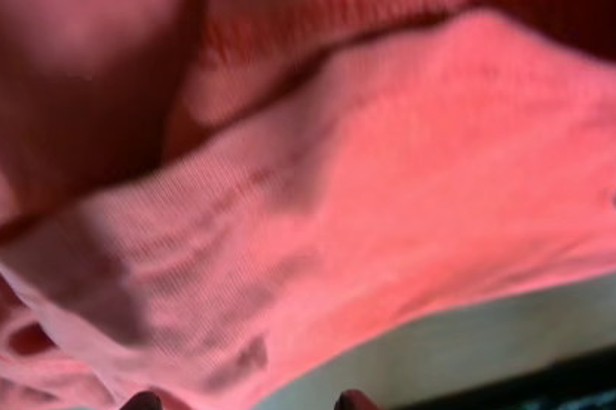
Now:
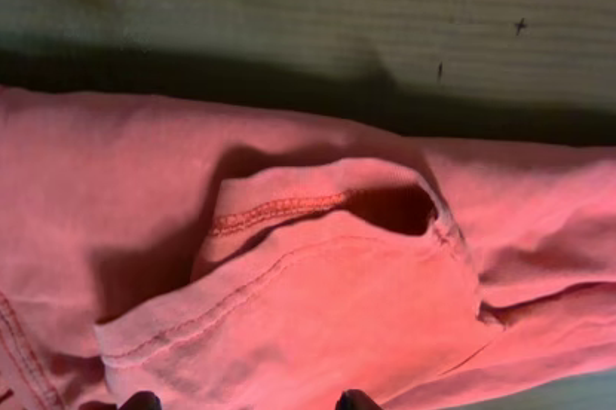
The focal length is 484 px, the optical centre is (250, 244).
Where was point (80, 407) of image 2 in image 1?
[10, 337]
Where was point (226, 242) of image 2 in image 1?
[234, 81]
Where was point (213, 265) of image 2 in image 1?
[207, 129]
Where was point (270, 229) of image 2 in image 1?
[328, 52]
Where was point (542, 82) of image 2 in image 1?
out of view
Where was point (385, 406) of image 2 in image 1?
[437, 303]
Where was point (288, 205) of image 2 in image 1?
out of view
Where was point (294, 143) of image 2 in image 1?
out of view
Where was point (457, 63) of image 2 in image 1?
out of view
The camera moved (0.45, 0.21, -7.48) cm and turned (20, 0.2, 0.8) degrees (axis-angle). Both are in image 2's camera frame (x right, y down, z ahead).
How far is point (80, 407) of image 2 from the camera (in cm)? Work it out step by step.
In image 1: (10, 337)
Lens distortion: small
With the camera's turn undone = (10, 337) rotated by (-20, -0.2, -0.8) degrees = (-25, 538)
Shift in y = 538 − 407 = 131 px
Pixels from centre = 538 − 244 = 294 px
Depth = (focal length × move down − pixels from centre × move ahead) ÷ shift = (484 × 0.21 − 294 × (-7.48)) ÷ 131 = (101.64 − (-2199.12)) ÷ 131 = 2300.76 ÷ 131 = 17.6 cm
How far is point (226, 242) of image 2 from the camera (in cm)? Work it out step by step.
In image 1: (234, 81)
Lens distortion: small
With the camera's turn undone = (234, 81) rotated by (-20, -0.2, -0.8) degrees = (232, 256)
Shift in y = 256 − 242 = 14 px
Pixels from centre = 256 − 244 = 12 px
Depth = (focal length × move down − pixels from centre × move ahead) ÷ shift = (484 × 0.21 − 12 × (-7.48)) ÷ 14 = (101.64 − (-89.76)) ÷ 14 = 191.4 ÷ 14 = 13.7 cm
